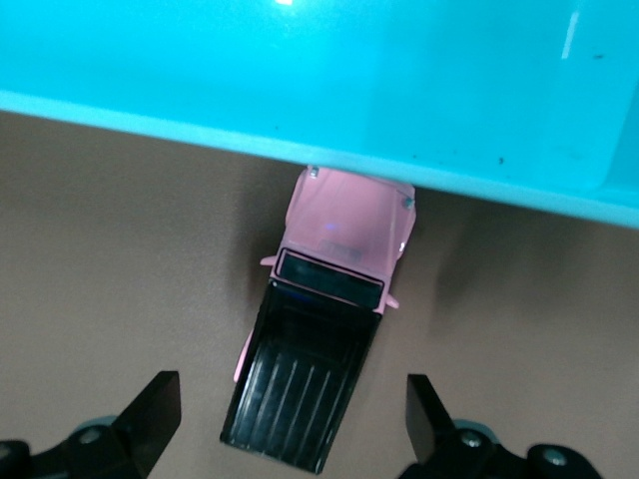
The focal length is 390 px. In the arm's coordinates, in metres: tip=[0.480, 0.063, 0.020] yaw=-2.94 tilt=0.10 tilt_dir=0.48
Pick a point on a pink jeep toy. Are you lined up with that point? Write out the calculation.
Pink jeep toy: pixel (320, 324)
Where the gripper would land: (296, 381)
Error right in the picture ≈ 0.011 m
Error up in the picture ≈ 0.026 m
Picture right, in the arm's axes = (cos(yaw), sin(yaw)) = (cos(-2.94), sin(-2.94)) = (-0.980, -0.200)
Picture up, in the arm's axes = (-sin(yaw), cos(yaw)) = (0.200, -0.980)
Move = error right × picture right + error up × picture up = 0.011 × (-0.980, -0.200) + 0.026 × (0.200, -0.980) = (-0.006, -0.028) m
New position = tip + move = (0.480, 0.063) + (-0.006, -0.028) = (0.474, 0.035) m
Distance to move = √((-0.006)² + (-0.028)²) = 0.029 m
Lined up (within 0.02 m)? 0.029 ≥ 0.02, so no
